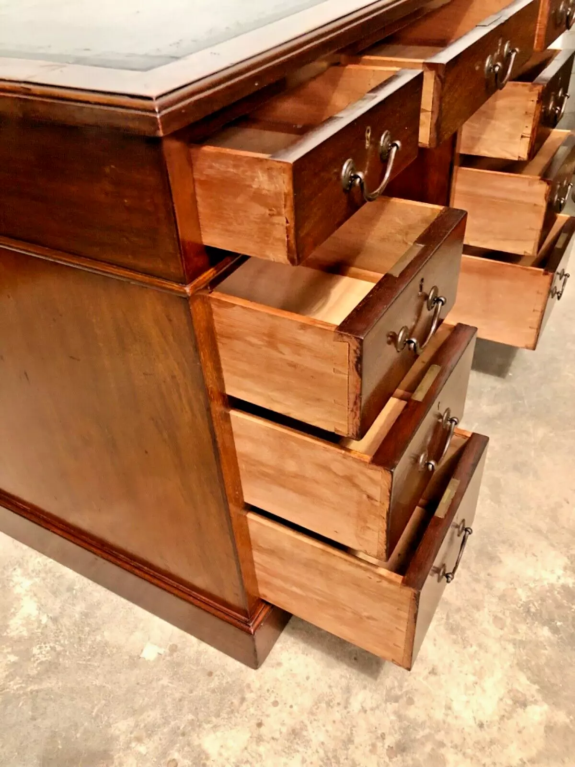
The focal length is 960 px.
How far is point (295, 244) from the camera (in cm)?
95.6
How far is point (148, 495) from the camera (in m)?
1.323
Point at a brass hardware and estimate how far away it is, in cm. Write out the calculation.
Location: (360, 176)
Edge pixels: (348, 191), (396, 141)
Apparent size = sqrt((396 - 348)**2 + (191 - 141)**2) = 69 px
Physical size ~ 7.7 cm
Depth = focal length * physical size / apparent size = 960 * 7.7 / 69 = 107.1 cm
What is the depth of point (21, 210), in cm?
108.5
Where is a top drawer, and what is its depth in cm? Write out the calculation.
Location: (305, 160)
Edge pixels: (201, 232), (420, 82)
Apparent size = sqrt((420 - 201)**2 + (232 - 82)**2) = 265 px
Physical size ~ 27.4 cm
Depth = focal length * physical size / apparent size = 960 * 27.4 / 265 = 99.3 cm
